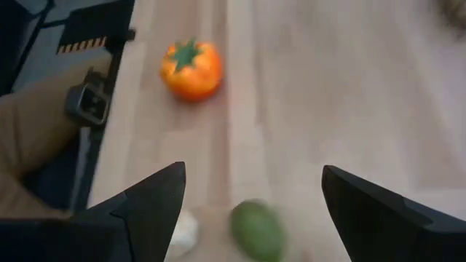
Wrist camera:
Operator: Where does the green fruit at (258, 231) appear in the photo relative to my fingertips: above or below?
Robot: In the photo, the green fruit at (258, 231) is below the fingertips.
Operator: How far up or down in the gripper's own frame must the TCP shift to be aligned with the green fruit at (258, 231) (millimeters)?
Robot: The up/down offset of the green fruit at (258, 231) from the tool axis, in the gripper's own frame, is 98mm down.
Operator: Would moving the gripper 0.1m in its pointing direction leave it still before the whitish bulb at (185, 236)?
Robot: no
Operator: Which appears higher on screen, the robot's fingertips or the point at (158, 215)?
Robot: In the picture, the robot's fingertips appear higher than the point at (158, 215).
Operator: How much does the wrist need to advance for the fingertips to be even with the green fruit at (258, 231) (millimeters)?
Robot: Close to 67mm.
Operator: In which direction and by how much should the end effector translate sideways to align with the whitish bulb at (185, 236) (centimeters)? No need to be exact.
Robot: 6cm left to line up with the whitish bulb at (185, 236).
